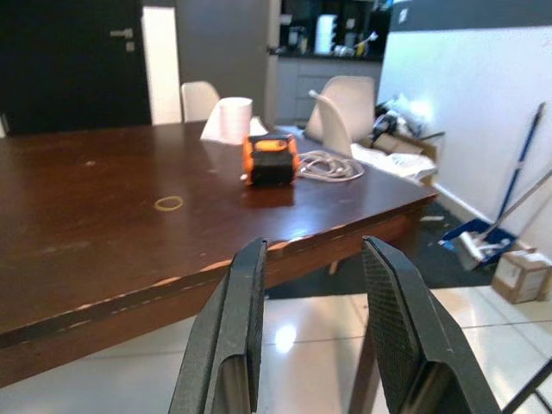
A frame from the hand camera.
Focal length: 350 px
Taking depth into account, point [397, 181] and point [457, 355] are 22.4 in apart.
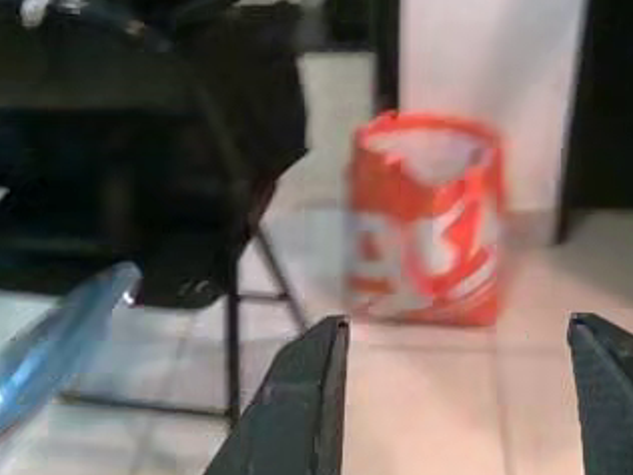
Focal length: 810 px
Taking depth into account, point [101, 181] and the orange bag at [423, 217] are 19.8 in apart.
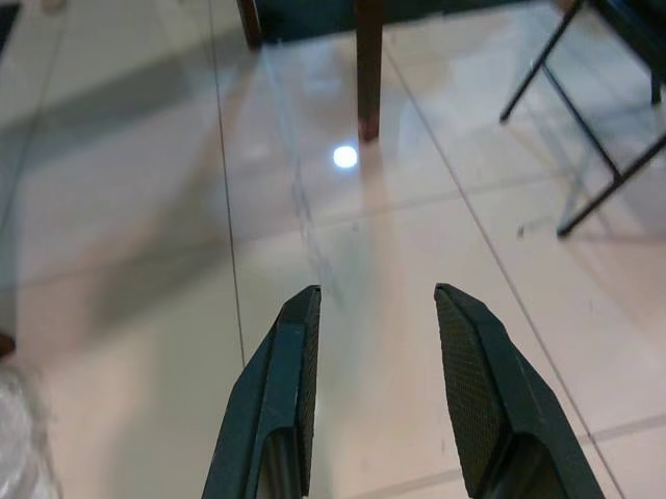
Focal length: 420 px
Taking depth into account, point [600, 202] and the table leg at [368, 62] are 21.7 in apart.
